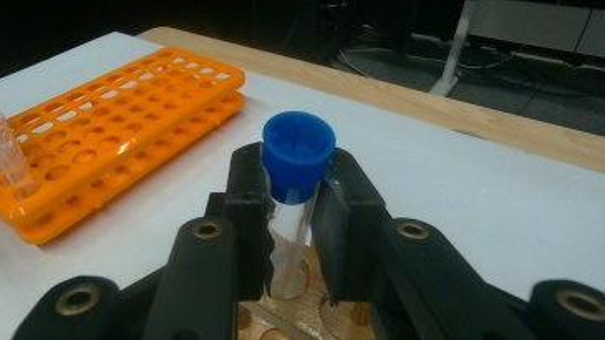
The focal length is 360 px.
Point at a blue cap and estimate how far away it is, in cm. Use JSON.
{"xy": [299, 135], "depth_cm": 7.6}
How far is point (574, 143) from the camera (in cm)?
35.8
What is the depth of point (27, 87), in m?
0.470
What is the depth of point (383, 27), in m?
1.769
